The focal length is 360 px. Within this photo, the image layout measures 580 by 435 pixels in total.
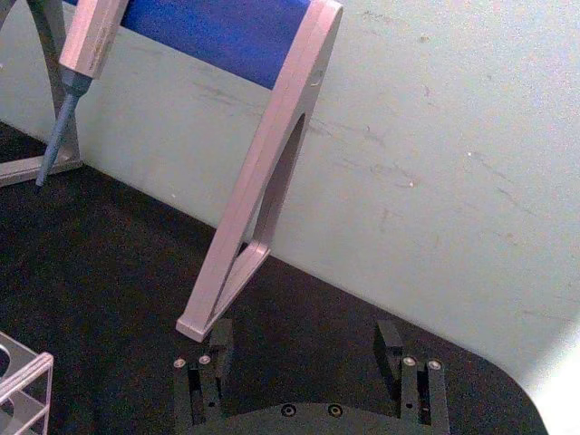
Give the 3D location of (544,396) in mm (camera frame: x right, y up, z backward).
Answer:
(308, -215, -425)

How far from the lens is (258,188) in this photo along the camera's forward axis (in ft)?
0.881

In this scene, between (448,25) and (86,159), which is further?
(86,159)

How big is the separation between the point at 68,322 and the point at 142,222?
0.534ft

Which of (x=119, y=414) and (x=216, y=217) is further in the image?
(x=216, y=217)

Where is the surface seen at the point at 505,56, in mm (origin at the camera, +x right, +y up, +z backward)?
(198, 147, -322)

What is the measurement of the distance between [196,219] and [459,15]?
0.364 meters

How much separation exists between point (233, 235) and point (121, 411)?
0.140 meters

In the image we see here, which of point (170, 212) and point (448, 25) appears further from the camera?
point (170, 212)

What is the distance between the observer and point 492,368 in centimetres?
41.5

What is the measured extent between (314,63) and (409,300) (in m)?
0.304

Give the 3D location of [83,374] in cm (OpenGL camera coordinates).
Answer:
(-14.0, -10.8, -24.3)

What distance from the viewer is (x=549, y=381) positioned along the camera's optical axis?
1.370ft

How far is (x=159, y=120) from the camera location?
44.0 cm

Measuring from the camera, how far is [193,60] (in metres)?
0.405

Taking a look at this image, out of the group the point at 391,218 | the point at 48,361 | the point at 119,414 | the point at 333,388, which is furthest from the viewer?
the point at 391,218

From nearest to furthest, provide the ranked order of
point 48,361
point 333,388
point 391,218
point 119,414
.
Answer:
point 48,361
point 119,414
point 333,388
point 391,218

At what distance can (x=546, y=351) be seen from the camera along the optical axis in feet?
1.335

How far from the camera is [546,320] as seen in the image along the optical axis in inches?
15.56

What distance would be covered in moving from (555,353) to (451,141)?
0.907 feet

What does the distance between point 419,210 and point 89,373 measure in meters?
0.338

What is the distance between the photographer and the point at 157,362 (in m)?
0.270

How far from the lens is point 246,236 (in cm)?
45.8
